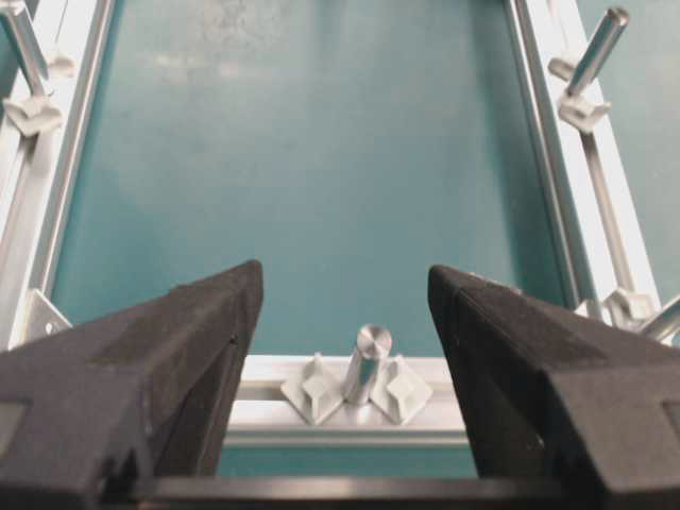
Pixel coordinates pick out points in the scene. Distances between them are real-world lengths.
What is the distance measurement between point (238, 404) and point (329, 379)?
1.45 inches

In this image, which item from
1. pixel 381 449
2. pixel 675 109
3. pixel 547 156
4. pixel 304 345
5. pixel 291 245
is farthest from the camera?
pixel 675 109

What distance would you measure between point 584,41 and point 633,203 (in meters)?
0.095

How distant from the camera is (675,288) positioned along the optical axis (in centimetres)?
34.0

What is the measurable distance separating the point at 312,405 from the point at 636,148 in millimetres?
252

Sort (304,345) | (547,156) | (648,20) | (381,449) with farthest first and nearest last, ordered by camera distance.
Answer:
(648,20) → (547,156) → (304,345) → (381,449)

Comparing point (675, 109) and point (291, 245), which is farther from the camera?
point (675, 109)

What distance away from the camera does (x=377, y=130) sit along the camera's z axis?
1.237 feet

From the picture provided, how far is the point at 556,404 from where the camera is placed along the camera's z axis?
0.289 feet

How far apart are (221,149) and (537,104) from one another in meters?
0.176

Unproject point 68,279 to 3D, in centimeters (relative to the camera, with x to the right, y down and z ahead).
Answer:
(-12.1, 1.3, 31.6)

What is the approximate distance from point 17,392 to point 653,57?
0.439 meters

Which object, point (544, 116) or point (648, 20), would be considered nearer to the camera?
point (544, 116)

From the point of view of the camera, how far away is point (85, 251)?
32.5 centimetres

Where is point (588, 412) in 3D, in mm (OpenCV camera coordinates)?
(34, 21, 87)

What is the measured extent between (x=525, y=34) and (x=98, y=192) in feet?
0.855

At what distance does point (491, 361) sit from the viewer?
0.114m

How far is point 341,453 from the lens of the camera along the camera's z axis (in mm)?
286

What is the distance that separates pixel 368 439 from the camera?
271 millimetres

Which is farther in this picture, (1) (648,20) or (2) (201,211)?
(1) (648,20)

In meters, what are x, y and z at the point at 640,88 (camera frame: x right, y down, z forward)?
(0.190, -0.099, 0.410)

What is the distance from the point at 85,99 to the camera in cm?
35.5

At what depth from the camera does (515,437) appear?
123 mm
